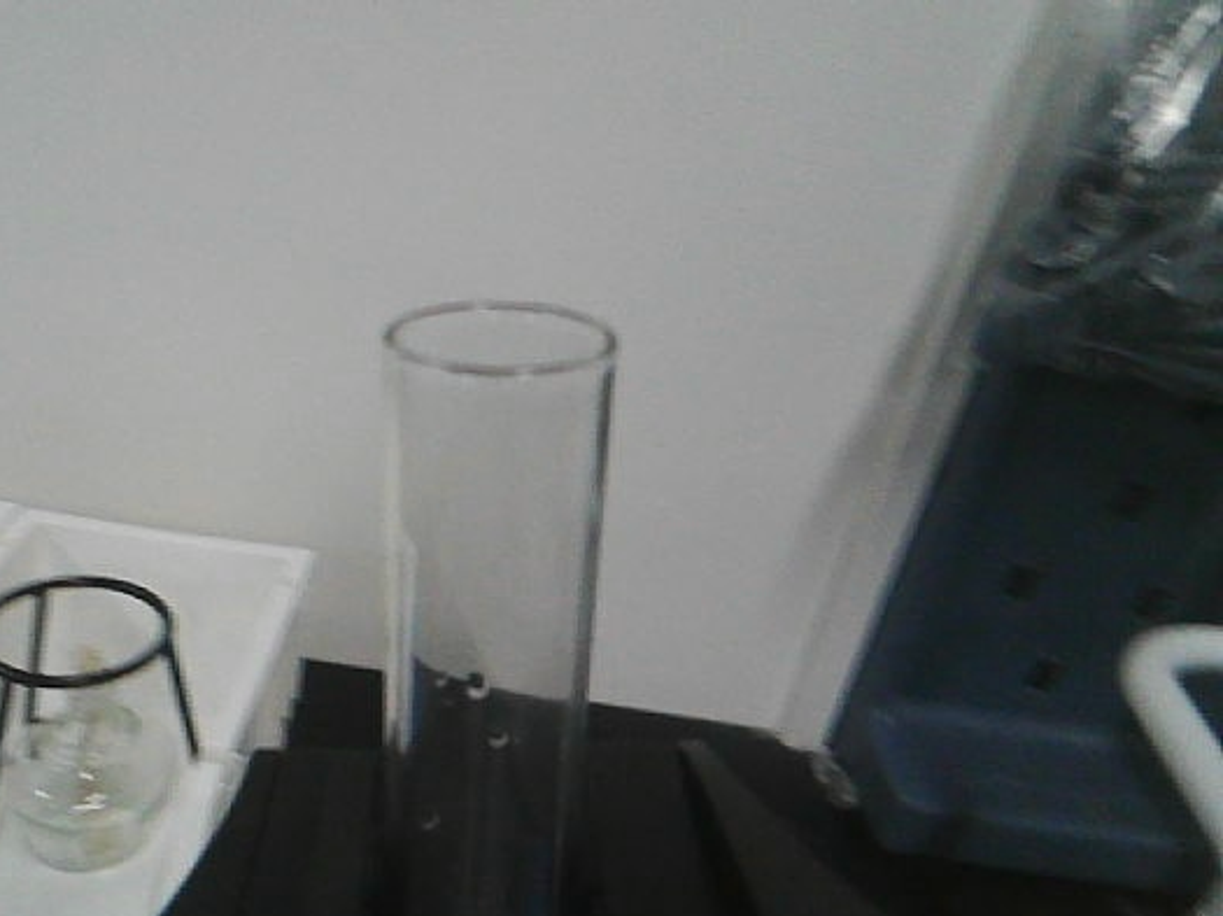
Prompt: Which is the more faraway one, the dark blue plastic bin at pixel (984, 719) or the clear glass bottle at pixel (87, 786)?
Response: dark blue plastic bin

